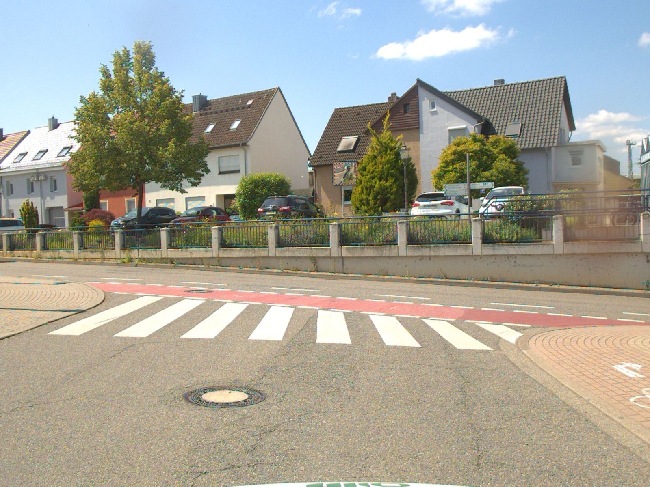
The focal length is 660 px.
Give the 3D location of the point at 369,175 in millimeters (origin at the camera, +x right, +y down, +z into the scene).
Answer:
(2669, -3853, 39247)

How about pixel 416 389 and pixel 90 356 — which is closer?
pixel 416 389

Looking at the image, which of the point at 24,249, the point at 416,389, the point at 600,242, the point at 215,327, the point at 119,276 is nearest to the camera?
the point at 416,389

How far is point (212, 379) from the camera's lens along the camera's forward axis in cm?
683

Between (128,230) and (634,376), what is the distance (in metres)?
24.2

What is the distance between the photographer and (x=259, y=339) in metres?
9.47

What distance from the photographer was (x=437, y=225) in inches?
918

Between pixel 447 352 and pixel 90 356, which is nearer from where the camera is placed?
pixel 90 356

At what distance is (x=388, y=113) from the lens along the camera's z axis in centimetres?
4408

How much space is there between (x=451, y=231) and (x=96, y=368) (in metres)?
16.8

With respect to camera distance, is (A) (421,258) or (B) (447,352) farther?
(A) (421,258)

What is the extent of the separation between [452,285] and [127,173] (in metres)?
16.2

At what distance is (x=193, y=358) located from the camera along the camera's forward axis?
794 cm

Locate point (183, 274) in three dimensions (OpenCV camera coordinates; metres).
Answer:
(-4.97, 1.04, 23.09)

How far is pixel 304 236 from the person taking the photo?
24.6 m

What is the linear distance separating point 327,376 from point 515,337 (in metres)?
4.36

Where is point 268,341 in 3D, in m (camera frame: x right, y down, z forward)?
(-0.80, 1.31, 9.24)

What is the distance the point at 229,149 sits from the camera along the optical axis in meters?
52.2

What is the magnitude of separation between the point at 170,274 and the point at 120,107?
10.4 meters

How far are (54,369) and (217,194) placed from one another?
4655cm

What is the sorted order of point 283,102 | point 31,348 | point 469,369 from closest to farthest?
point 469,369, point 31,348, point 283,102

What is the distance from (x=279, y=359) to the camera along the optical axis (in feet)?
26.1

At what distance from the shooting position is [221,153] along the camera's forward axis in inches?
2077
